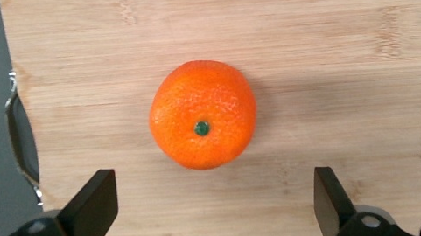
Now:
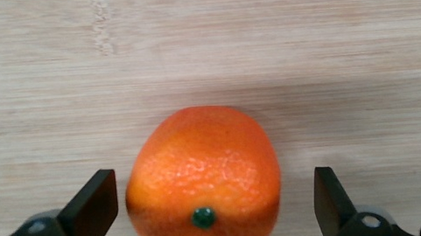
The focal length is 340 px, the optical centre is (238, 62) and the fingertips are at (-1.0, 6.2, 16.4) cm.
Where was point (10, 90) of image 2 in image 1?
[59, 51]
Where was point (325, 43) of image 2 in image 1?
[289, 15]
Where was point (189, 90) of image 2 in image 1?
[191, 50]
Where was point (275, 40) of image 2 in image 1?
[253, 13]
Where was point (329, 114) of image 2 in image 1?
[293, 68]
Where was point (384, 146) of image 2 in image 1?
[333, 91]
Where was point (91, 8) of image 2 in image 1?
out of view
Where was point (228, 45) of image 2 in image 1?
[219, 17]
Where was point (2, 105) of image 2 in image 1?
[53, 62]
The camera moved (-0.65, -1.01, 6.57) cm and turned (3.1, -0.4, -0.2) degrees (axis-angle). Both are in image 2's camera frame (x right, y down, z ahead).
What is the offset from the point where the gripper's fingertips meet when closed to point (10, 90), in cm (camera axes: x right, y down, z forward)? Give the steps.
Same point in image 1: (59, 51)
Lens distortion: small
Corrected for the turn = (59, 51) rotated by (-3.1, 0.4, 0.2) degrees = (62, 69)
Shift in x = 62 - 10 = 52 px
Pixels from centre = 62 - 238 = -176 px
Depth = (focal length · move right - pixels from centre · move ahead) / shift = (340 · (-0.65) - (-176) · 6.57) / 52 = (-221 - (-1156.32)) / 52 = 935.32 / 52 = 18.0 cm
Right of the camera = (x - centre x) · depth / focal length = (10 - 238) · 18.0 / 340 = -12.1 cm
Down from the camera = (y - centre y) · depth / focal length = (90 - 62) · 18.0 / 340 = 1.5 cm
Offset = (right, down, depth) - fingertips = (-12.1, 1.5, 18.0) - (-1.0, 6.2, 16.4) = (-11.1, -4.7, 1.6) cm
Between the fingers? no
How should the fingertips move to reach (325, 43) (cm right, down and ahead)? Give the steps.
Same point in image 1: (289, 15)
Lens distortion: small
Corrected for the turn = (289, 15) rotated by (-3.1, 0.4, 0.2) degrees = (291, 34)
Shift in x = 291 - 325 = -34 px
Pixels from centre = 291 - 238 = 53 px
Depth = (focal length · move right - pixels from centre · move ahead) / shift = (340 · (-0.65) - 53 · 6.57) / (-34) = (-221 - 348.21) / (-34) = -569.21 / (-34) = 16.7 cm
Right of the camera = (x - centre x) · depth / focal length = (325 - 238) · 16.7 / 340 = 4.3 cm
Down from the camera = (y - centre y) · depth / focal length = (43 - 62) · 16.7 / 340 = -0.9 cm
Offset = (right, down, depth) - fingertips = (4.3, -0.9, 16.7) - (-1.0, 6.2, 16.4) = (5.3, -7.1, 0.3) cm
Between the fingers? no
